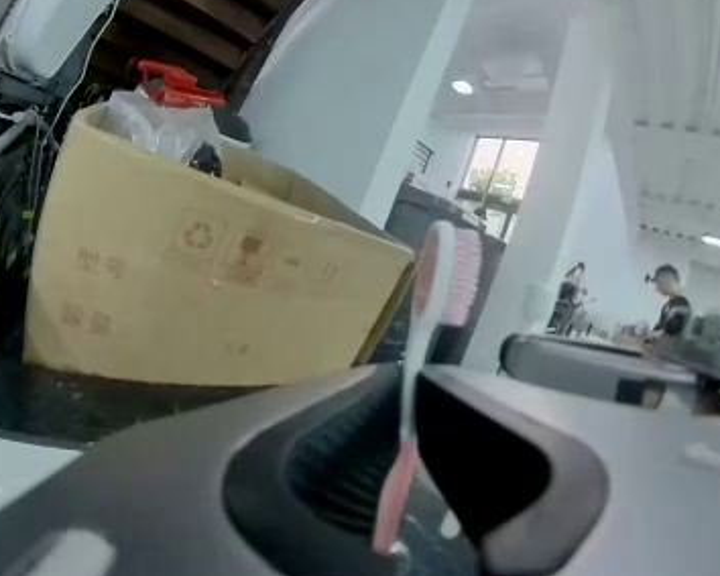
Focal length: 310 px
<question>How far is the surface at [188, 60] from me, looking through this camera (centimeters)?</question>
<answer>160.9</answer>
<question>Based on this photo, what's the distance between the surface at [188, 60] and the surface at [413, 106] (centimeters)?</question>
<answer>193.2</answer>
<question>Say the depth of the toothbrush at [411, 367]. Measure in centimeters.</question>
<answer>11.1</answer>
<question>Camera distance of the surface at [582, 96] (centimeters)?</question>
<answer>103.0</answer>
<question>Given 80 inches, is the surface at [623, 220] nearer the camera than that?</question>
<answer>nope</answer>
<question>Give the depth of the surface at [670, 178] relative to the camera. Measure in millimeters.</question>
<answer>2368</answer>
